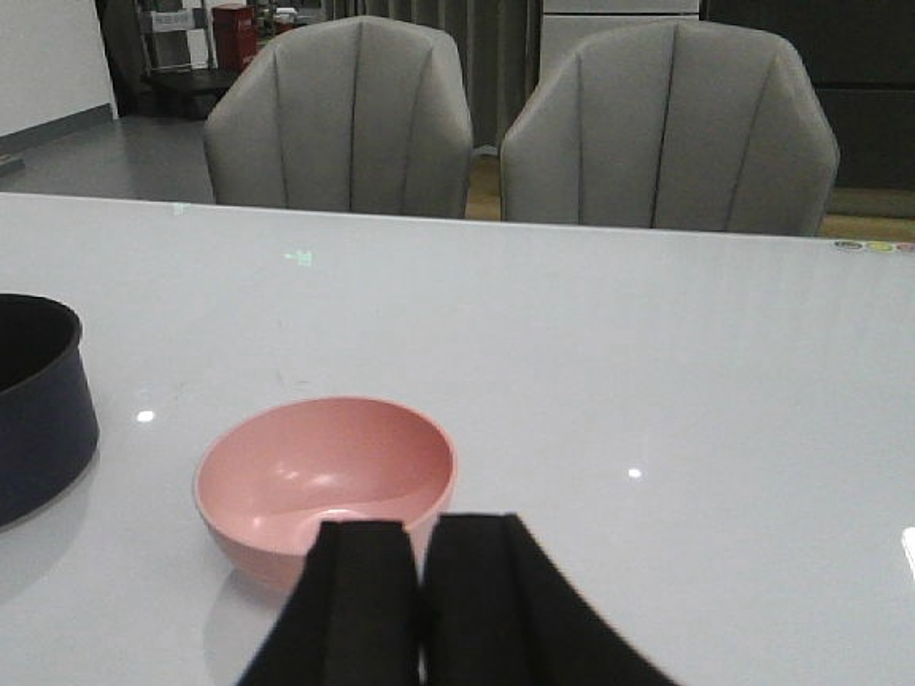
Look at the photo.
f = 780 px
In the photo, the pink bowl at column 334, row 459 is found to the left of the gripper.
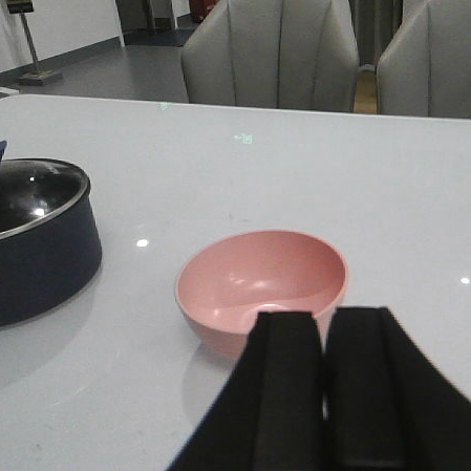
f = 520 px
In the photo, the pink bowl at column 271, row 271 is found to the left of the gripper.
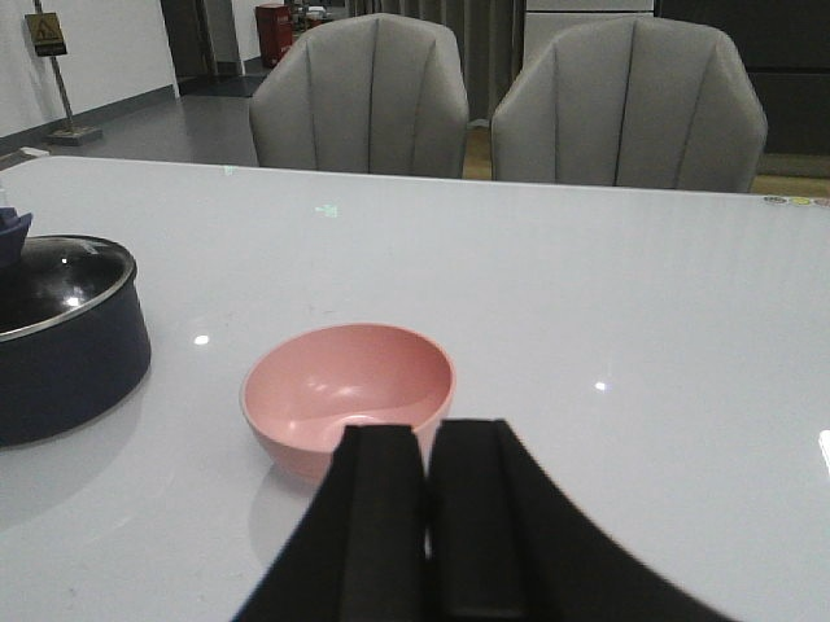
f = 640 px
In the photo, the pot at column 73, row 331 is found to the left of the gripper.
